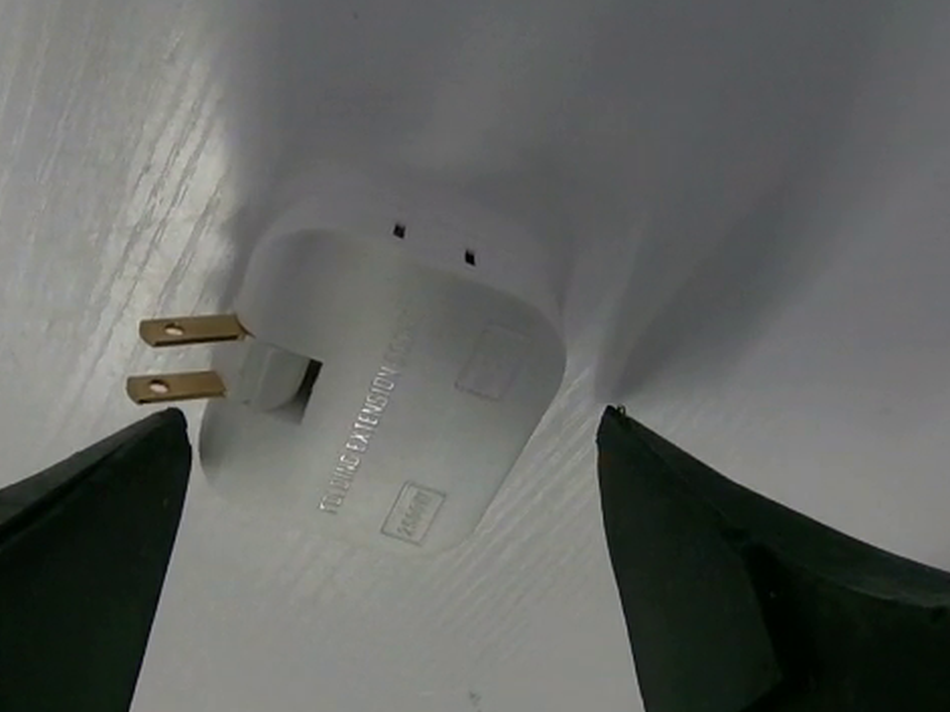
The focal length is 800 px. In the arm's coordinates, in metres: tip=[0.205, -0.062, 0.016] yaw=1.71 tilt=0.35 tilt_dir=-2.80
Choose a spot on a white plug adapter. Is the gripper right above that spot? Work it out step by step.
White plug adapter: pixel (386, 380)
Spot straight below the gripper: (388, 433)
Error right in the image ≈ 0.000 m
Error up in the image ≈ 0.017 m
Image right, in the arm's axes = (cos(yaw), sin(yaw)) = (cos(1.71), sin(1.71)) = (-0.139, 0.990)
Image up, in the arm's axes = (-sin(yaw), cos(yaw)) = (-0.990, -0.139)
Move = error right · image right + error up · image up = 0.000 · (-0.139, 0.990) + 0.017 · (-0.990, -0.139) = (-0.017, -0.002) m
New position = tip + move = (0.205, -0.062) + (-0.017, -0.002) = (0.188, -0.064) m
Length of the move = √((-0.017)² + (-0.002)²) = 0.017 m
Lined up (within 0.02 m)? 0.017 < 0.02, so yes
